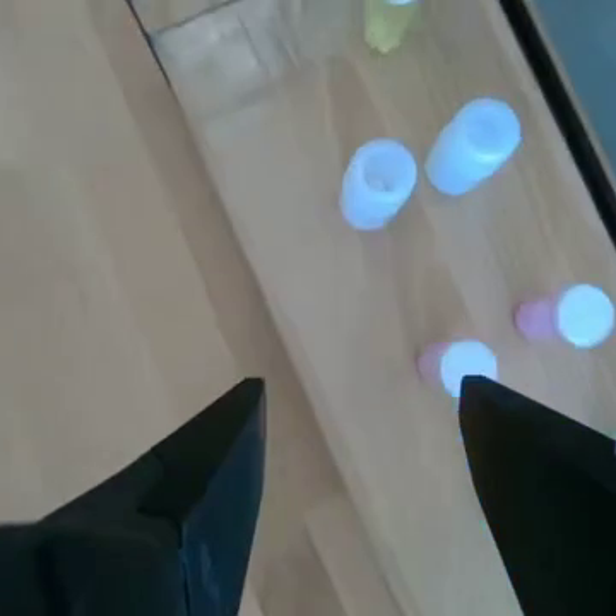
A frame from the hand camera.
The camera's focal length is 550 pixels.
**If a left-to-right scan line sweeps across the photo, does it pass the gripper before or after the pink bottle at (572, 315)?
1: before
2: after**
1: before

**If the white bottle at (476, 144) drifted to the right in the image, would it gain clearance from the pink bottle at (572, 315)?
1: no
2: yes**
1: no

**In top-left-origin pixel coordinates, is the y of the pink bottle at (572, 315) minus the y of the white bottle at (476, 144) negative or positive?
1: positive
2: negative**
1: positive

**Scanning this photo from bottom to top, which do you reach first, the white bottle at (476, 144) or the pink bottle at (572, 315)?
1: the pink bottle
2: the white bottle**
1: the pink bottle

